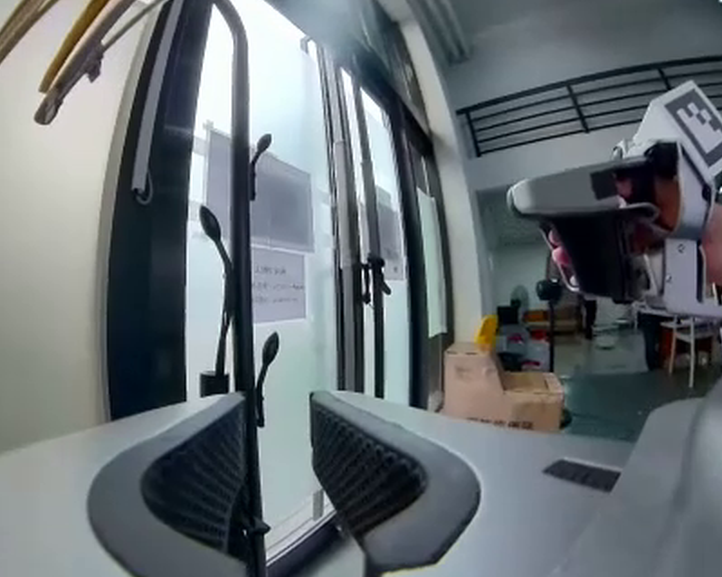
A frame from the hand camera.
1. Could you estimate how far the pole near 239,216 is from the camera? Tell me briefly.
It's about 28 cm away.
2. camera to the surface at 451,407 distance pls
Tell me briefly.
Around 166 cm.
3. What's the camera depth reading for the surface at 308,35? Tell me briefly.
Depth: 98 cm.
